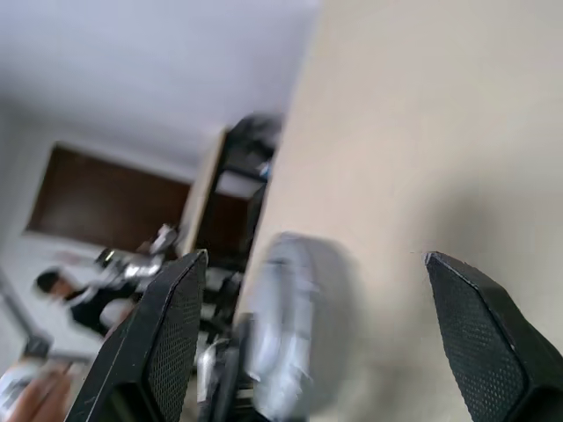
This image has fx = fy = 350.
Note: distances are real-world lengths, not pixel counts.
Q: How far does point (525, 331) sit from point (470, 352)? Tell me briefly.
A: ~1.4 centimetres
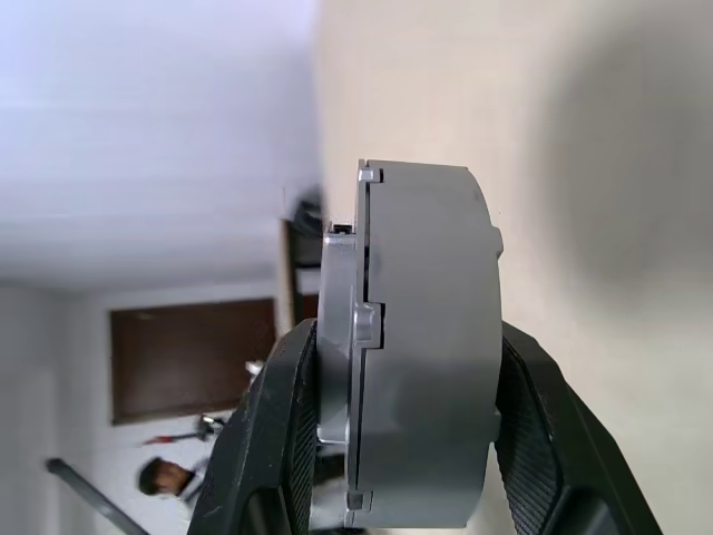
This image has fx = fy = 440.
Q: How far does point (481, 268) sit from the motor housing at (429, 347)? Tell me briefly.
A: ~1.7 centimetres
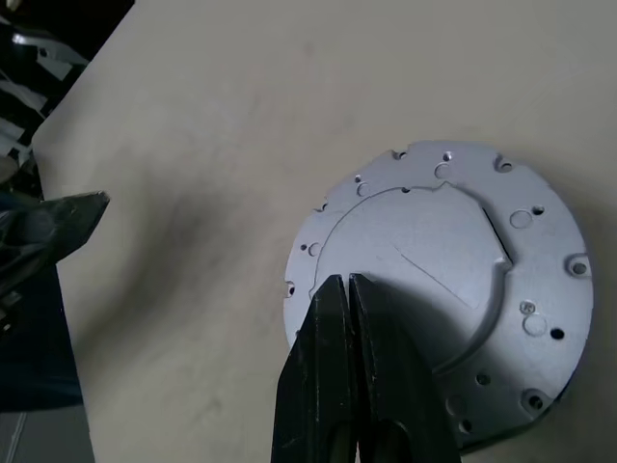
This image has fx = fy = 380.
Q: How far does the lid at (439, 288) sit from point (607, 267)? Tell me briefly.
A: ~5.9 centimetres
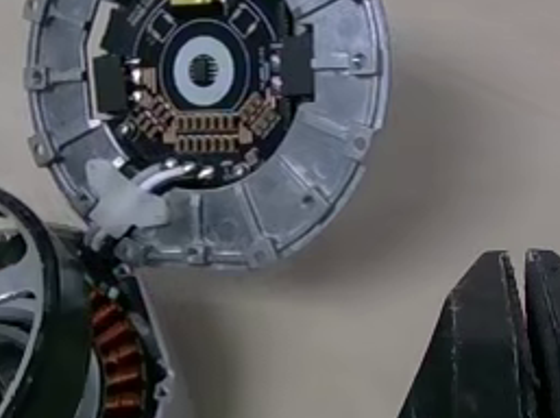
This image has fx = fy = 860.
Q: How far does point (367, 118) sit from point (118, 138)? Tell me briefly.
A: ~6.1 centimetres
